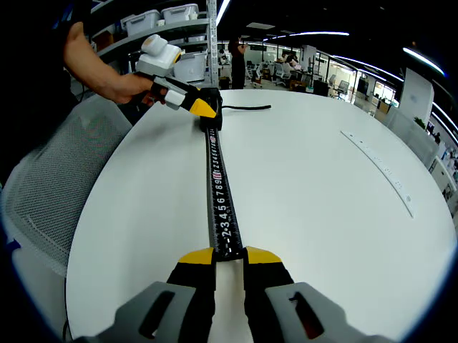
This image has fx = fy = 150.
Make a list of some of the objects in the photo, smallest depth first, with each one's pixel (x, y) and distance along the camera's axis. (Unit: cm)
clear plastic storage bin: [191, 66]; 97.1 cm
gray mesh chair: [343, 87]; 354.0 cm
cardboard box: [295, 85]; 356.7 cm
gray mesh chair: [283, 76]; 390.4 cm

